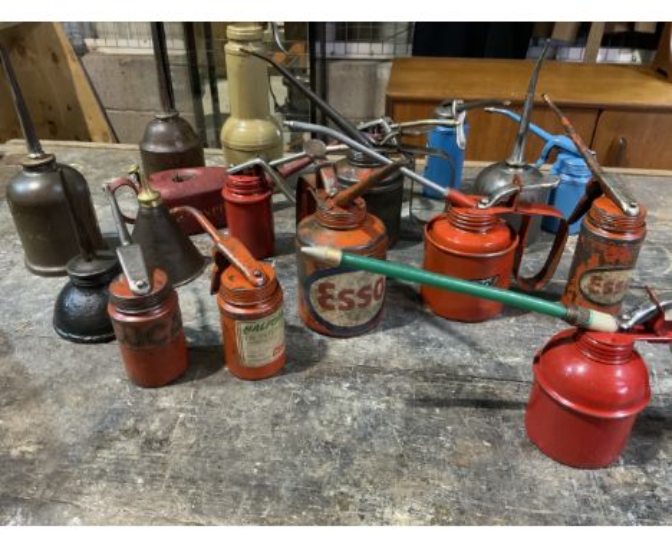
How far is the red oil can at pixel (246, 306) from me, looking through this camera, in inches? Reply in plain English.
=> The camera's distance to the red oil can at pixel (246, 306) comes out to 27.3 inches.
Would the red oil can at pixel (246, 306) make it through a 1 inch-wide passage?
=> nope
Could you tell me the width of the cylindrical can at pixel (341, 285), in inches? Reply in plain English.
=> A gripper closing on the cylindrical can at pixel (341, 285) needs an opening of about 3.2 inches.
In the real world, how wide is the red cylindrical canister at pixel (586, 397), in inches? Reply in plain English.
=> The estimated width of the red cylindrical canister at pixel (586, 397) is 3.4 inches.
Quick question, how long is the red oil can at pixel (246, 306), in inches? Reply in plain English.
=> The actual length of the red oil can at pixel (246, 306) is close to 6.3 inches.
